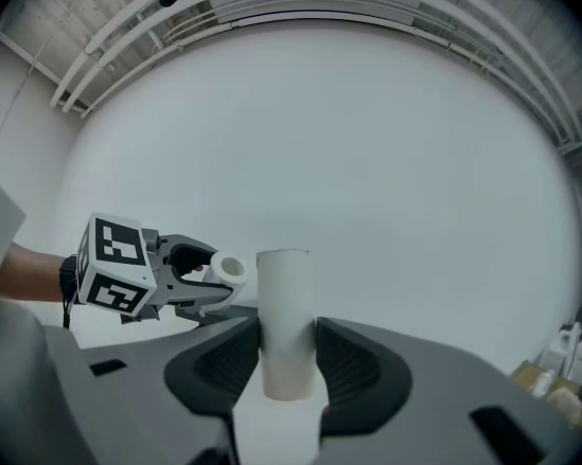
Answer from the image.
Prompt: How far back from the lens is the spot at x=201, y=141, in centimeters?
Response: 41.1

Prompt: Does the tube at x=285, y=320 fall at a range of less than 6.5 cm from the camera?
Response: No

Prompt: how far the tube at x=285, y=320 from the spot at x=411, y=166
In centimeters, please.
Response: 46.8

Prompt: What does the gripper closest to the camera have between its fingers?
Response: It has a plain, whitish upright cylinder between its black fingertips.

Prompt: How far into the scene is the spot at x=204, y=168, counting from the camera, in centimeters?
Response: 39.5

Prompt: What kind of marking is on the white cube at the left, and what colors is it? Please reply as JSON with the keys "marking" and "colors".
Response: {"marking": "square blocky fiducial-style patterns", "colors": ["black", "white"]}

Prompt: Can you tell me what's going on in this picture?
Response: A gripper's-eye view shows a pale cylinder between two dark fingertips, with a second hand-held gripper bearing a marker cube reaching in from the left, in a room with a big white wall and pipes along the ceiling.

